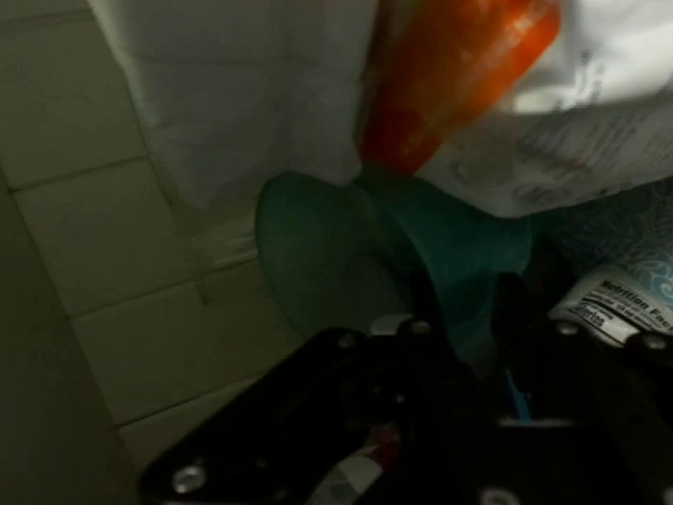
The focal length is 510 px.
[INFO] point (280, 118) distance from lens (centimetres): 10.3
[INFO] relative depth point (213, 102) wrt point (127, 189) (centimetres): -21.6
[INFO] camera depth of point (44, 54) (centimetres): 28.4
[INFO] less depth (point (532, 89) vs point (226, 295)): point (532, 89)
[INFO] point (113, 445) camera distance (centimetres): 34.6
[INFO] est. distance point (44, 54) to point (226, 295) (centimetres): 16.7
